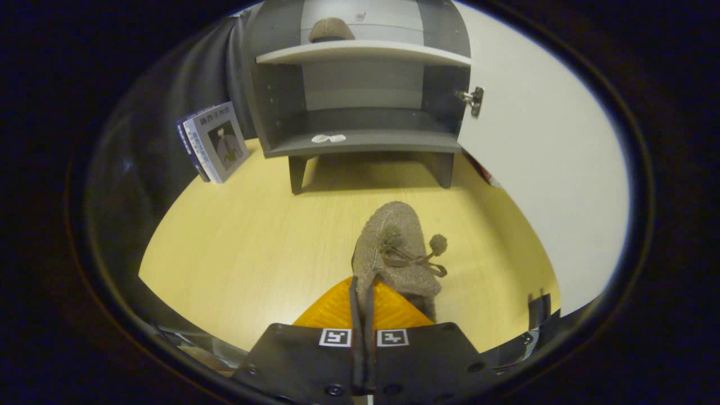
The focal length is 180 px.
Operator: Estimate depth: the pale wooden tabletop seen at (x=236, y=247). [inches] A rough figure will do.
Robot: around 12 inches
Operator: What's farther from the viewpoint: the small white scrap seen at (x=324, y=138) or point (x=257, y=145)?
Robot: point (x=257, y=145)
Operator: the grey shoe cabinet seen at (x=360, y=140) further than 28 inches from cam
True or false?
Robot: false
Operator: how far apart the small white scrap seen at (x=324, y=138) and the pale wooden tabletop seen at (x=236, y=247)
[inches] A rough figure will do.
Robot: around 12 inches
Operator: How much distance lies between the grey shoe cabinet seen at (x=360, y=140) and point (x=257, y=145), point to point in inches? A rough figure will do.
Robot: around 21 inches
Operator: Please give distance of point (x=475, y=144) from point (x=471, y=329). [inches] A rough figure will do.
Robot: around 13 inches
